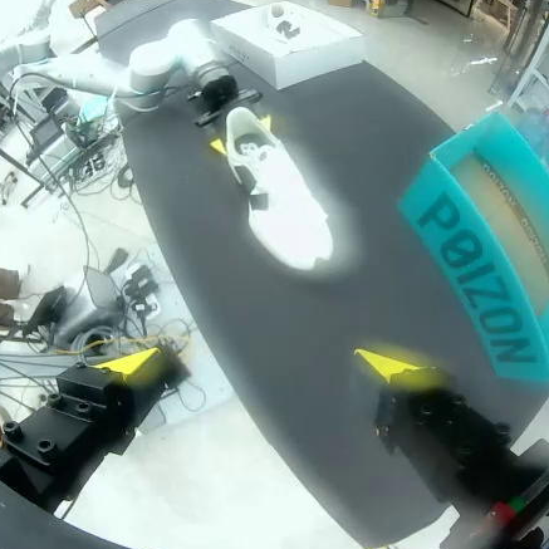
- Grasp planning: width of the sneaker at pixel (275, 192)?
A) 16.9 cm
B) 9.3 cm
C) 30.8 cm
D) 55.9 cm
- B) 9.3 cm
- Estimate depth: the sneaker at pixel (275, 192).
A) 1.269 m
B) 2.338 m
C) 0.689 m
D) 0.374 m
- D) 0.374 m
